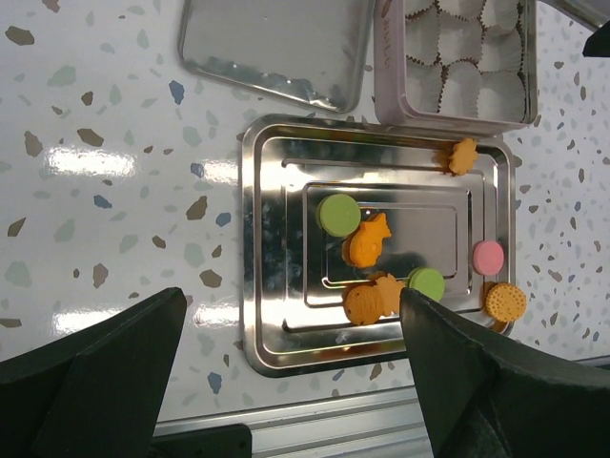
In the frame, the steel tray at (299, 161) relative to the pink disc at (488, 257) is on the left.
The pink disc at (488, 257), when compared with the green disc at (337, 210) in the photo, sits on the right.
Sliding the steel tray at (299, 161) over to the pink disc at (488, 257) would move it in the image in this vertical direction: down.
